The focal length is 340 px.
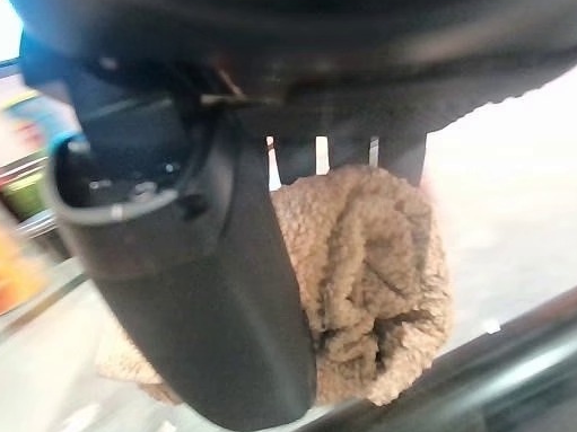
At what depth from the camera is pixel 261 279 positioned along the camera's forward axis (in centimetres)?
6.7

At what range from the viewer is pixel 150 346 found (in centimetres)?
6.9

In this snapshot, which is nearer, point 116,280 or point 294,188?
point 116,280

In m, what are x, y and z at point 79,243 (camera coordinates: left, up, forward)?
(0.033, -0.004, 0.058)

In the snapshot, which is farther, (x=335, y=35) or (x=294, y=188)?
(x=294, y=188)

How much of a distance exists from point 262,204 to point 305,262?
0.019 m

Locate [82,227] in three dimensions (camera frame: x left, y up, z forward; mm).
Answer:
(31, -2, 55)

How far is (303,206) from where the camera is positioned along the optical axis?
0.259 feet

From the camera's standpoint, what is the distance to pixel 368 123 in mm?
69

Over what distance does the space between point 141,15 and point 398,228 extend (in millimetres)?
61

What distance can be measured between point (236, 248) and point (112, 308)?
26 mm

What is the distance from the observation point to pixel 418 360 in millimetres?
78

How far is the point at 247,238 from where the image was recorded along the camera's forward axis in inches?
2.49

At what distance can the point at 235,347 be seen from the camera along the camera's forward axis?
0.069 m

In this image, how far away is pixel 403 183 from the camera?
0.259ft

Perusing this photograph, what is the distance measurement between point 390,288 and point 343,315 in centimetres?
1.3

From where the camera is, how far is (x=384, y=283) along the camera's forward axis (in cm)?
7.9

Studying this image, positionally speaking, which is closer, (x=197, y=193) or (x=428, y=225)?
(x=197, y=193)

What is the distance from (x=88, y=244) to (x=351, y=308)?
0.175ft

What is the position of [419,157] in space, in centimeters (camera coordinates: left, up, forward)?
(-3.5, 1.6, 8.9)
